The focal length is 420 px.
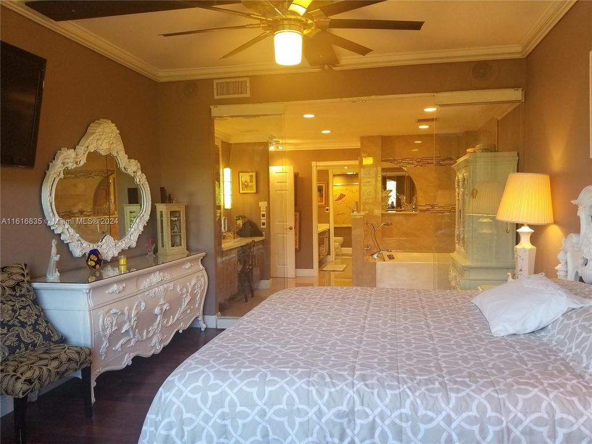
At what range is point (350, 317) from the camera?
2279mm

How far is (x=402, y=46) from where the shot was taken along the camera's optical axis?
370cm

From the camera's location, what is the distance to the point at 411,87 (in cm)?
402

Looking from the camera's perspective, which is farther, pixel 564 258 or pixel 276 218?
pixel 276 218

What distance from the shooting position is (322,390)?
151 cm

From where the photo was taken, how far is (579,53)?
8.70 feet

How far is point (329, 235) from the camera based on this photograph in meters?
9.52

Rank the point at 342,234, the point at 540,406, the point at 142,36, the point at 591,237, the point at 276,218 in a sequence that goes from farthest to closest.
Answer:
the point at 342,234 → the point at 276,218 → the point at 142,36 → the point at 591,237 → the point at 540,406

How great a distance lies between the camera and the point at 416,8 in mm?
2992

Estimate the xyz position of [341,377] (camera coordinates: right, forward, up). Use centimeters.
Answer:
(17, 154, -57)

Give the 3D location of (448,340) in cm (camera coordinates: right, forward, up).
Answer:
(69, 190, -54)

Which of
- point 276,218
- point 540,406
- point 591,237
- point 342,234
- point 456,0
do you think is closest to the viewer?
point 540,406

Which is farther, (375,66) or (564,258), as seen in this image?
(375,66)

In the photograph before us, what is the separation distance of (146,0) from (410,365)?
6.96 ft

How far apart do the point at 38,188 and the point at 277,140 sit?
2370 millimetres

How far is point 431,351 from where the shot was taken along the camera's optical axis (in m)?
1.77

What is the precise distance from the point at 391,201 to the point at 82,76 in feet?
16.5

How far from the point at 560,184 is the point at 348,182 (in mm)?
7982

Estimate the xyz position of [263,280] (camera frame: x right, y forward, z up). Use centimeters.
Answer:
(-39, 502, -69)

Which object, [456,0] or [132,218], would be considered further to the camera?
[132,218]

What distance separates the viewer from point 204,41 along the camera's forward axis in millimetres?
3525

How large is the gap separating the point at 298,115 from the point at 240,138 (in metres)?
0.91

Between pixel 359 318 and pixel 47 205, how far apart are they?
2.32 m
